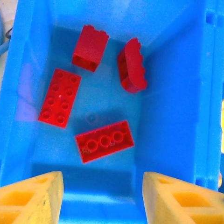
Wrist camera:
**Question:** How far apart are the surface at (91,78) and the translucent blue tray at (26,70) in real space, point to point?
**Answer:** Approximately 11.5 centimeters.

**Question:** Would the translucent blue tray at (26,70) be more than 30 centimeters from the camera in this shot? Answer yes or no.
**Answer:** No.

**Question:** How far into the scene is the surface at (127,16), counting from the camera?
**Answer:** Approximately 20.1 centimeters.

